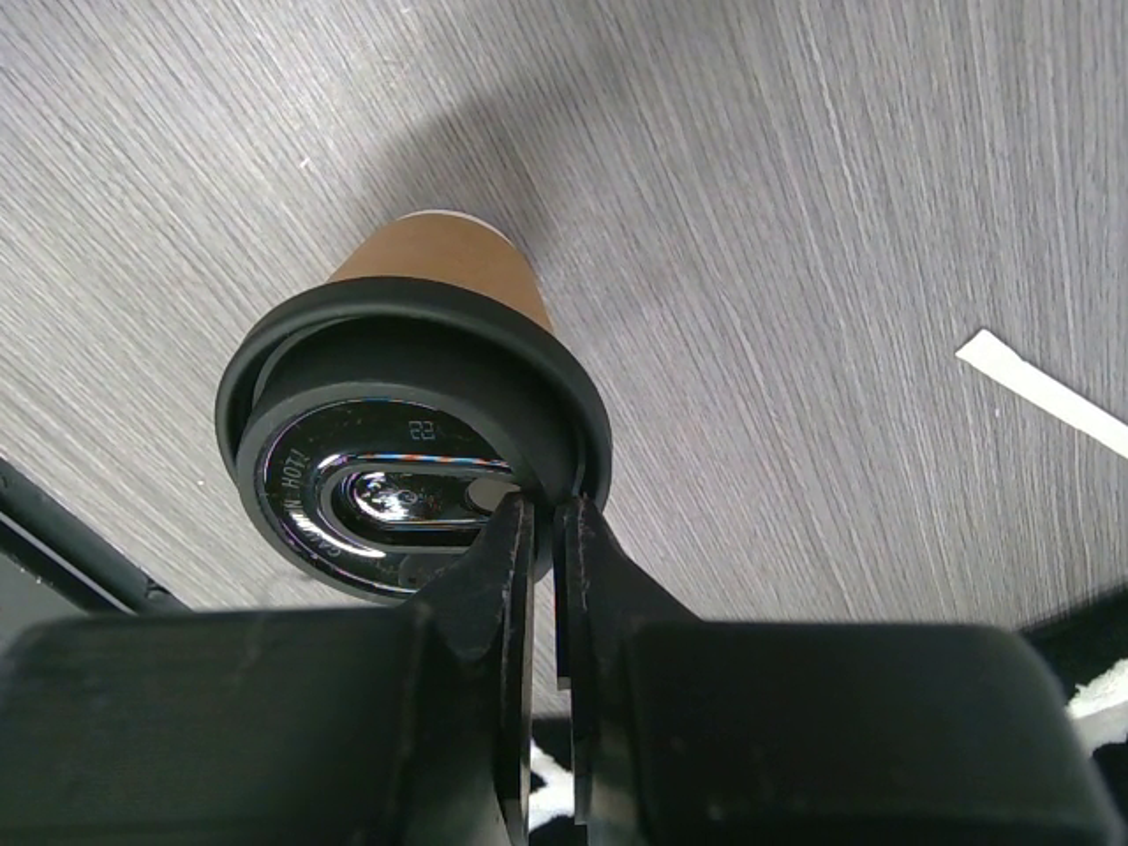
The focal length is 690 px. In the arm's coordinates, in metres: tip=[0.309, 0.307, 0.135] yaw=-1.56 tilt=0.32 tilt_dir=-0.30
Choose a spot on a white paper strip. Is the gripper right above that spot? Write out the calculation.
White paper strip: pixel (984, 351)
Spot straight below the gripper: (527, 295)
Offset right in the image ≈ 0.182 m
Offset up in the image ≈ -0.029 m
Image right, in the arm's axes = (cos(yaw), sin(yaw)) = (cos(-1.56), sin(-1.56)) = (0.011, -1.000)
Image up, in the arm's axes = (-sin(yaw), cos(yaw)) = (1.000, 0.011)
Move = offset right × image right + offset up × image up = 0.182 × (0.011, -1.000) + (-0.029) × (1.000, 0.011) = (-0.027, -0.182) m
Target = tip + move = (0.309, 0.307) + (-0.027, -0.182) = (0.282, 0.125) m
Distance to move = √((-0.027)² + (-0.182)²) = 0.184 m
Lined up (within 0.02 m)? 0.184 ≥ 0.02, so no
